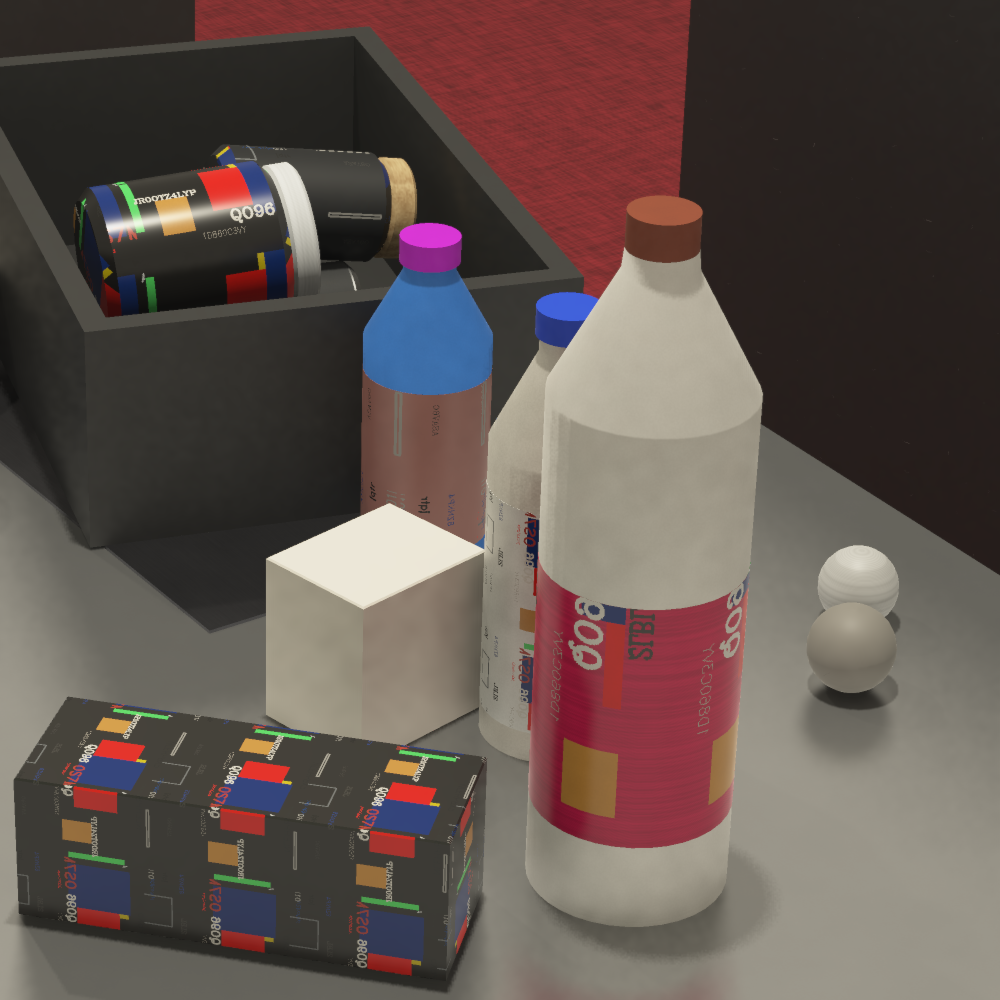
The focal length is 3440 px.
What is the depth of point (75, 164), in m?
2.04
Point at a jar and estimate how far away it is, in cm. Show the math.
Pixel: (198, 239)
Edge pixels: (76, 250), (314, 224)
Span in the image = √((314 - 76)² + (250 - 224)²) = 239 px
Physical span ≈ 12.9 cm
Distance from the camera = focal length × physical span / span in the image = 3440 × 12.9 / 239 = 185.7 cm
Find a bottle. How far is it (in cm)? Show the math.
Pixel: (428, 390)
Edge pixels: (362, 383), (491, 386)
Span in the image = √((491 - 362)² + (386 - 383)²) = 129 px
Physical span ≈ 6.3 cm
Distance from the camera = focal length × physical span / span in the image = 3440 × 6.3 / 129 = 168.0 cm
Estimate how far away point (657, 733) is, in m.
1.41
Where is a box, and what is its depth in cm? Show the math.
Pixel: (251, 837)
Edge pixels: (14, 802), (482, 871)
Span in the image = √((482 - 14)² + (871 - 802)²) = 473 px
Physical span ≈ 19.9 cm
Distance from the camera = focal length × physical span / span in the image = 3440 × 19.9 / 473 = 144.7 cm
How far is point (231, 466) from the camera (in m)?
1.74
